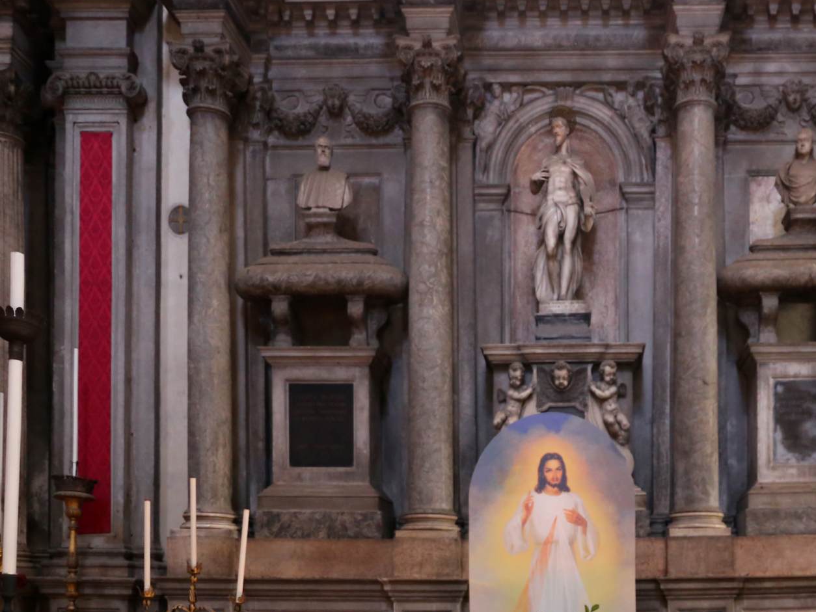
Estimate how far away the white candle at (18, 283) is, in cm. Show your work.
Opposite edges: (17, 251), (17, 308)
Actual size ≈ 23.5 cm
Apparent size = 308 - 251 = 57 px
Focal length ≈ 1920 px
Depth = focal length * actual size / apparent size = 1920 * 23.5 / 57 = 791.6 cm
